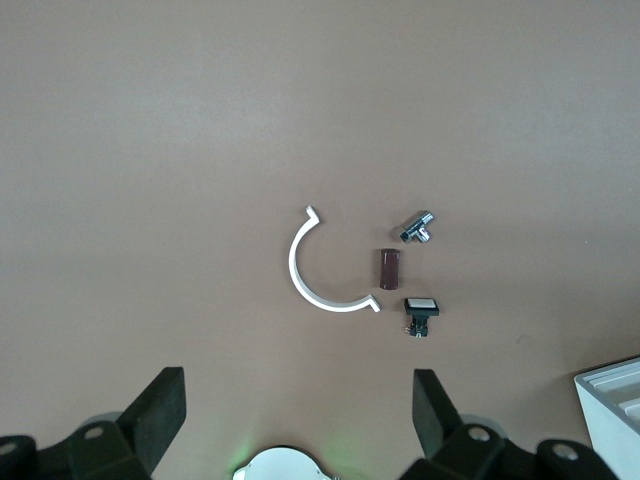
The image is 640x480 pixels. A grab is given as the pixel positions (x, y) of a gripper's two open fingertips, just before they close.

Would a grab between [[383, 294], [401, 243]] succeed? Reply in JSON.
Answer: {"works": true}

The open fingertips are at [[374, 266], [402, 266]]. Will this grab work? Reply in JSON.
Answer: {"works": true}

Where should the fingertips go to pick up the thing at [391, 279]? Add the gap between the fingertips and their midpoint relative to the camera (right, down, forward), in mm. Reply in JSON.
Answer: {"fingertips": [[373, 267], [403, 268]], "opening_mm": 47, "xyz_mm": [104, 38, 621]}

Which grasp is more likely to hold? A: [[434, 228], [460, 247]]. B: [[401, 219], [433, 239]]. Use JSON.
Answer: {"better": "B", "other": "misses"}

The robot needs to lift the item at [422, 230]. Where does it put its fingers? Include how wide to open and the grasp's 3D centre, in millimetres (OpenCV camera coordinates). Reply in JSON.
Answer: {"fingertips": [[407, 216], [431, 243]], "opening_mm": 59, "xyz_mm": [151, -22, 607]}

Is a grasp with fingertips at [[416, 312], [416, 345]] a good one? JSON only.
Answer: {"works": false, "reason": "finger_hits_object"}

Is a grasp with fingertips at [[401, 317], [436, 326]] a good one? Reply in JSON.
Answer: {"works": true}

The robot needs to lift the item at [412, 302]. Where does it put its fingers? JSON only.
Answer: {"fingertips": [[398, 314], [443, 309]]}

